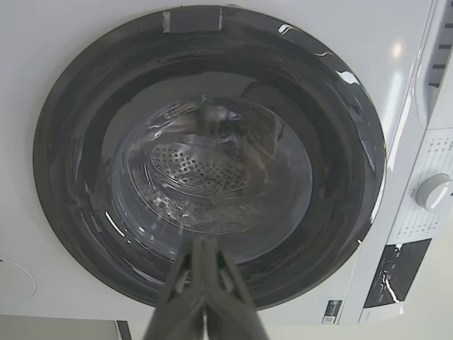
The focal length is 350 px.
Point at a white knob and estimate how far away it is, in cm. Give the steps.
Location: (436, 190)
Edge pixels: (424, 207), (447, 175)
Size in pixels = sqrt((447 - 424)^2 + (207 - 175)^2) = 39 px
Real size ≈ 5.9 cm
Distance = focal length * real size / size in pixels = 350 * 5.9 / 39 = 52.9 cm
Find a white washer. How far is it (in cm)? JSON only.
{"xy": [341, 28], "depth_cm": 43.0}
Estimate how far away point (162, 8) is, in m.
0.420
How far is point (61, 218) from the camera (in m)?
0.562
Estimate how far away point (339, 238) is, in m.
0.572
